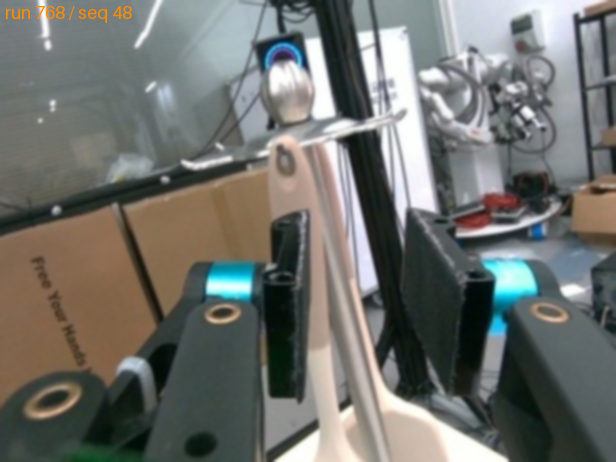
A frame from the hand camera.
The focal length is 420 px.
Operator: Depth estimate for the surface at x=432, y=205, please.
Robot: About 246cm.
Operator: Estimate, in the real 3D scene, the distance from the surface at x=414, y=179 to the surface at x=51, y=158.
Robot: The distance is about 193cm.
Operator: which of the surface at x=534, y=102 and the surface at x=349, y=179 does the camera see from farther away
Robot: The surface at x=534, y=102 is further away.
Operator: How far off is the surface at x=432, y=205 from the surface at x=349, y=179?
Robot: My estimate is 121cm.
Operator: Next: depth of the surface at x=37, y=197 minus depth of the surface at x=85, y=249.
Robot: It's 53cm farther away.
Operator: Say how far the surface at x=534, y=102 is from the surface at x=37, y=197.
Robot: Close to 305cm.
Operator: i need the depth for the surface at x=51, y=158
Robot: The depth is 215cm.
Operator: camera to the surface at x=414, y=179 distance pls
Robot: Depth: 236cm.
